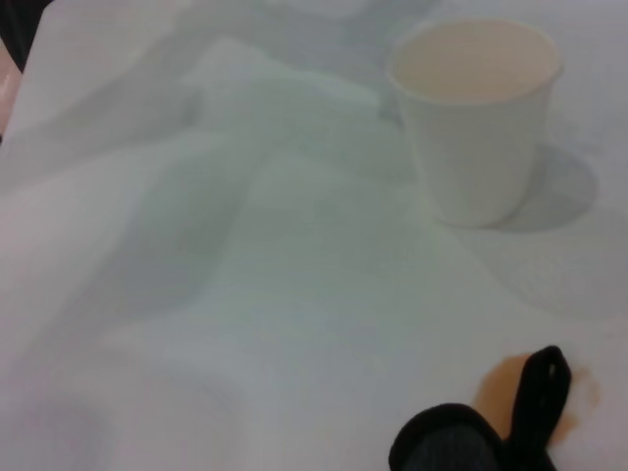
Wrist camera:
Q: When handing tools across in bottom-to-top image order, which of the stain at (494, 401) or the white paper cup passes over first?
A. the white paper cup B. the stain
A: B. the stain
Q: Reading the photo row by row from the bottom, which of the white paper cup or the stain would you reach first?
A. the stain B. the white paper cup
A: A. the stain
